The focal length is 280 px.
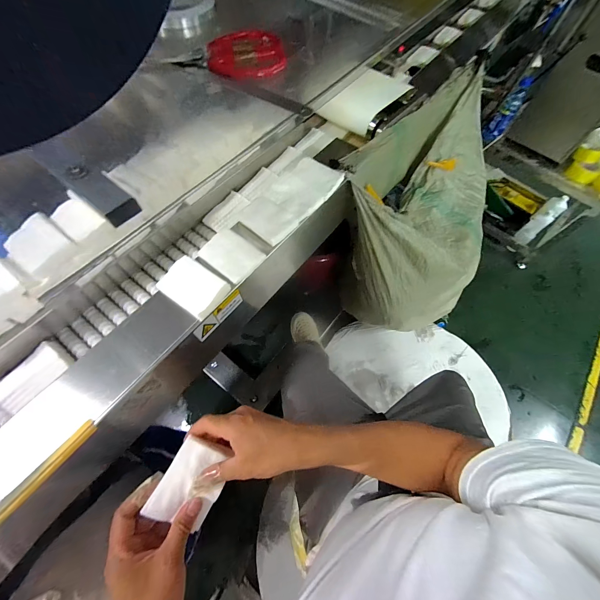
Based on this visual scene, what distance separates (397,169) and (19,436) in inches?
40.77

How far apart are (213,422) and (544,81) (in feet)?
5.59

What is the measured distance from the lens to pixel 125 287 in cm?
54.0

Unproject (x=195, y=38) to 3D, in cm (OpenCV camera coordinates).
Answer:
(-15.9, -39.7, 41.8)

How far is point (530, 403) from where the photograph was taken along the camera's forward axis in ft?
4.17

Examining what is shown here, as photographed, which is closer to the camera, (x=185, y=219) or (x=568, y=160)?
(x=185, y=219)

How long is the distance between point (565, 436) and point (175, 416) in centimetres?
172.8

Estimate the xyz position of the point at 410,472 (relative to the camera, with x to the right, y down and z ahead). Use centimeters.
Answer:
(14.8, 23.0, 36.8)

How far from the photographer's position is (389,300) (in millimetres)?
976

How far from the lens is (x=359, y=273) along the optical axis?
1018mm

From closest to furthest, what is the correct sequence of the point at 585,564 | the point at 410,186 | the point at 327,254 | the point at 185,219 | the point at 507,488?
1. the point at 585,564
2. the point at 507,488
3. the point at 185,219
4. the point at 410,186
5. the point at 327,254

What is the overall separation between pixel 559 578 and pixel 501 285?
180.2 cm

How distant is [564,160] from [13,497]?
192.9 centimetres

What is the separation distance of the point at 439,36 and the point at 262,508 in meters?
1.84

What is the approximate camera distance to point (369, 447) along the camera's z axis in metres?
0.36

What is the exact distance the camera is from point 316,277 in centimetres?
133.3

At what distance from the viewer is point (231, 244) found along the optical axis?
0.49 meters

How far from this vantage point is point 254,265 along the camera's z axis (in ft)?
1.55

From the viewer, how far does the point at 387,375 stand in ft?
4.37

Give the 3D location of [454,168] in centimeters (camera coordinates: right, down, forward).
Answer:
(58.0, -49.2, 103.0)

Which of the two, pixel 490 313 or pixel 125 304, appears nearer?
pixel 125 304

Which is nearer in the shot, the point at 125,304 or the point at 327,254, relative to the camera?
the point at 125,304

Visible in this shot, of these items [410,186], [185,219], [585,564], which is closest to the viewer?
[585,564]
